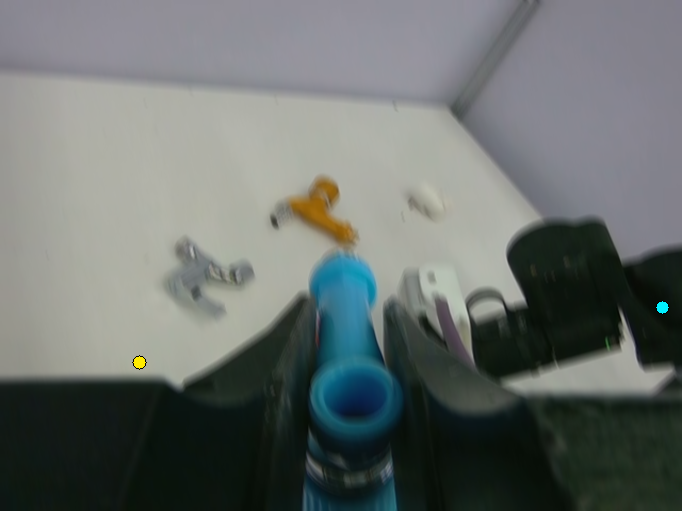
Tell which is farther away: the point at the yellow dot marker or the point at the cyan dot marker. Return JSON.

{"result": "point at the yellow dot marker"}

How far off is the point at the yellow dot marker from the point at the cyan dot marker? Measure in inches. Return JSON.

{"result_in": 16.5}

